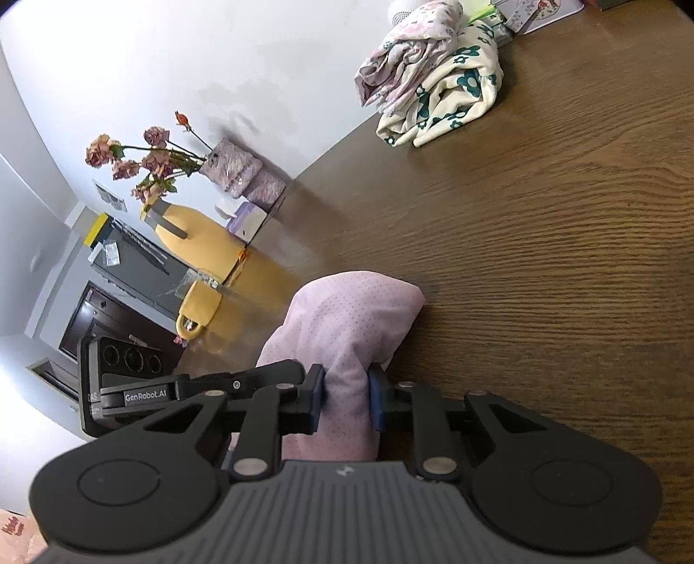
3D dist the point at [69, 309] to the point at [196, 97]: 429.7 cm
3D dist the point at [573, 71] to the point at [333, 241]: 28.5 cm
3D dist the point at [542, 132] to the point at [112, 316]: 465.3 cm
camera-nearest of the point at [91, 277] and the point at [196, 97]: the point at [196, 97]
